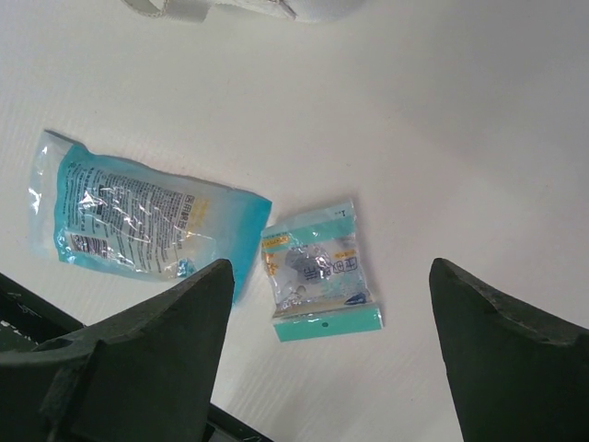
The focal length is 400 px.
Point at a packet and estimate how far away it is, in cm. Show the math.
Pixel: (132, 221)
Edge pixels: (28, 188), (253, 256)
Apparent size = sqrt((253 - 28)^2 + (256 - 188)^2) = 235 px
Physical size: about 17.5 cm
Distance from the camera = focal length * physical size / apparent size = 400 * 17.5 / 235 = 29.8 cm
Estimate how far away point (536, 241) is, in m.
0.256
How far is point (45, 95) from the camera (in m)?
0.274
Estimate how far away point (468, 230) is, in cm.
26.0
